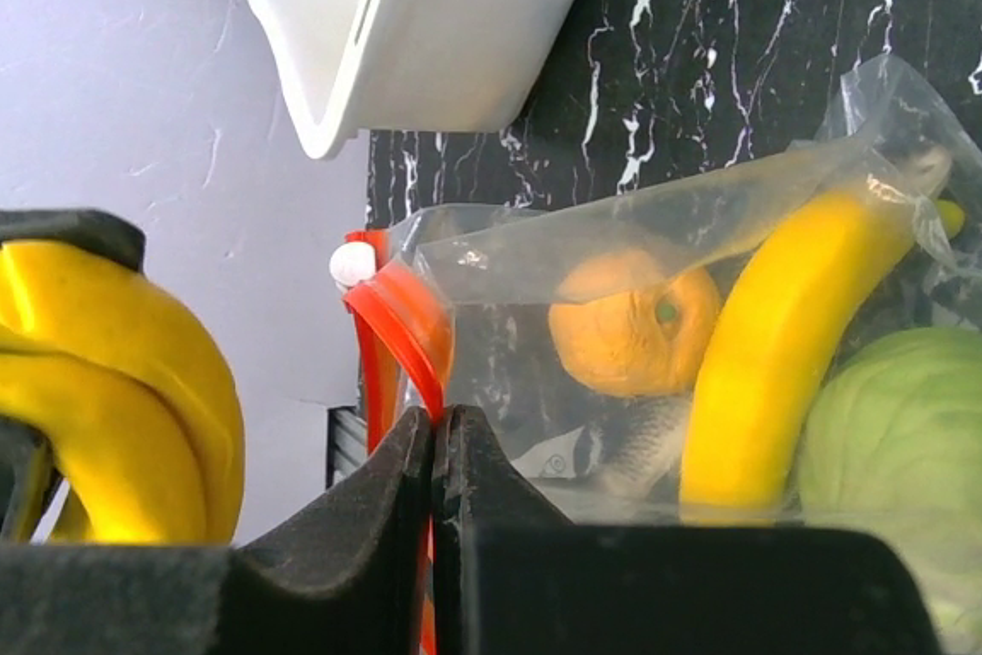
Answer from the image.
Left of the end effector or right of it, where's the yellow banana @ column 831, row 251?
Going by the photo, right.

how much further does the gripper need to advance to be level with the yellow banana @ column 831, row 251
89 millimetres.

